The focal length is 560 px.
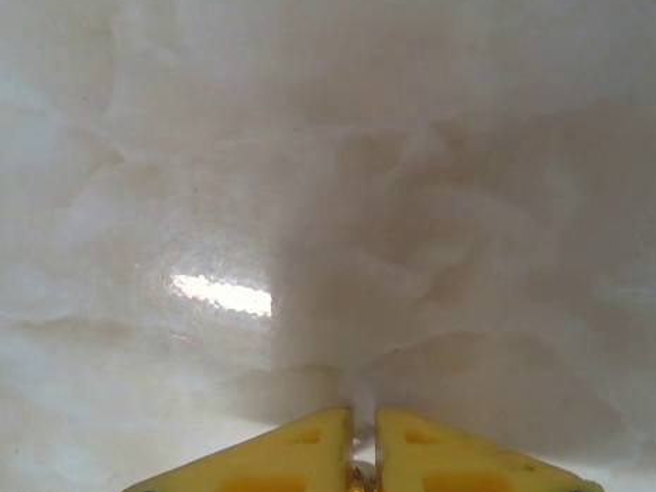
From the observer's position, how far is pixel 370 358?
92 millimetres

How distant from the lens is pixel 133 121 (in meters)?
0.083

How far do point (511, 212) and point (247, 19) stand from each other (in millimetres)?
46

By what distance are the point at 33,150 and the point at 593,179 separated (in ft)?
0.275

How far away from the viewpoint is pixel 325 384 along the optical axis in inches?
3.77

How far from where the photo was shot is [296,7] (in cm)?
7.3

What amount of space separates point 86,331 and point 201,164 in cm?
3.9

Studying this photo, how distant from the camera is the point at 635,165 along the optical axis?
7.3cm

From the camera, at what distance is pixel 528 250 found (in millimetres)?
80

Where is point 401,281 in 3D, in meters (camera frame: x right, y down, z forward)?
(0.011, 0.005, 0.086)

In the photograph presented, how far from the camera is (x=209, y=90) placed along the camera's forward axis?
8.0 cm

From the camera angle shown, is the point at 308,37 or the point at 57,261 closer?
the point at 308,37

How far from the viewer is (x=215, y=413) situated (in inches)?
4.01

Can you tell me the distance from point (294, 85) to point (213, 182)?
1.9 centimetres

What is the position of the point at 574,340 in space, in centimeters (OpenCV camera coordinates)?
(3.9, 1.5, 8.5)

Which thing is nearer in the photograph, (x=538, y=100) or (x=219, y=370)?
(x=538, y=100)

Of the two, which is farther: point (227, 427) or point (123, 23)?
point (227, 427)

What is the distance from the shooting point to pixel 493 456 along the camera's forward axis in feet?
0.238

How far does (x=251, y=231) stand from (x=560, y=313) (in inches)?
1.94

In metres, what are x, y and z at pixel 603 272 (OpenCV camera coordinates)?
(0.041, 0.004, 0.080)
